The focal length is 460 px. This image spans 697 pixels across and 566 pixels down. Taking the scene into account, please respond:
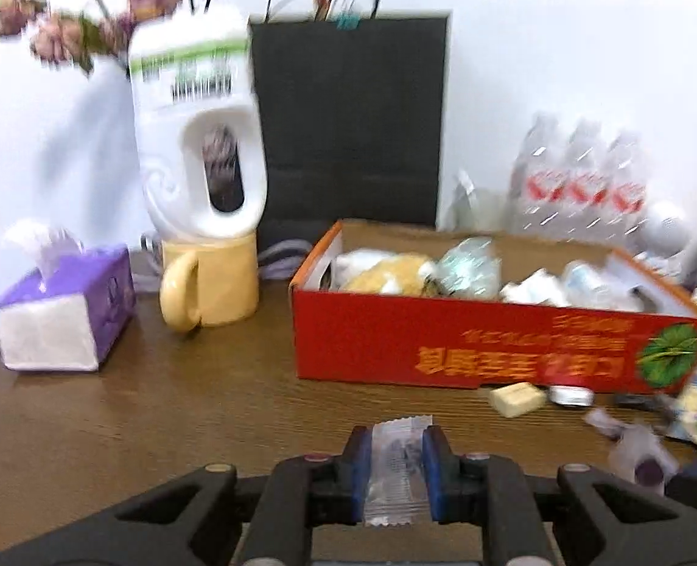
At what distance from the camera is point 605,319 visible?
0.277 metres

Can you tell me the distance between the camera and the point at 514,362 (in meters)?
0.297

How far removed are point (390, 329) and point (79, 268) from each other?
26.4cm

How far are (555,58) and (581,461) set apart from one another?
1.769 ft

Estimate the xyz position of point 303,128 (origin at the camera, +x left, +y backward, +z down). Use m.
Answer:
(0.056, -0.521, -0.184)

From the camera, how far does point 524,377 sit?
301 mm

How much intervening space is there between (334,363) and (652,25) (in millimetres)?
651

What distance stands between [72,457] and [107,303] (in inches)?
6.12

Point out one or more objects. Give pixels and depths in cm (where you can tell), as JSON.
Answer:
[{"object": "clear sachet", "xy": [396, 475]}, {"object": "red cardboard box", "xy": [462, 353], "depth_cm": 30.0}]

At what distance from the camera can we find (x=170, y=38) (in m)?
0.328

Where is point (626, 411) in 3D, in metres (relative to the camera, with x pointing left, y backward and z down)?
(-0.200, -0.275, 0.090)

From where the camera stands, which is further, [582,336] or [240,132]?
[240,132]

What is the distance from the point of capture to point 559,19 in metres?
0.511

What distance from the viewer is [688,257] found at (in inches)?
22.86

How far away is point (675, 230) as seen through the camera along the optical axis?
20.01 inches

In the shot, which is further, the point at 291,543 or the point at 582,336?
the point at 582,336

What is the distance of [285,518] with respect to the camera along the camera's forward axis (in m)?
0.071
